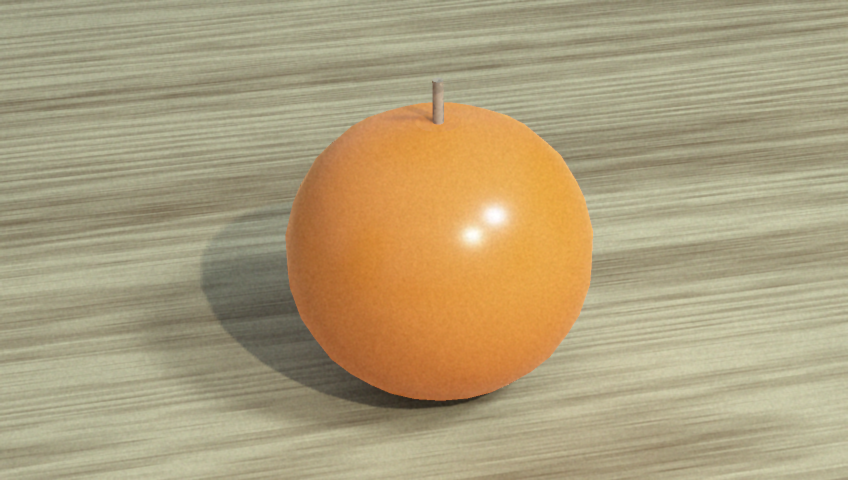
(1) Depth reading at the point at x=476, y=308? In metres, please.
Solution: That's 0.366 meters.
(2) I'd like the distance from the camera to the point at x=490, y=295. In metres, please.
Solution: 0.366 meters.
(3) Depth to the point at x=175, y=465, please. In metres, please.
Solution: It's 0.382 meters away.
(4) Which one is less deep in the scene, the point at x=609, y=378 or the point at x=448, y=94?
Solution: the point at x=609, y=378
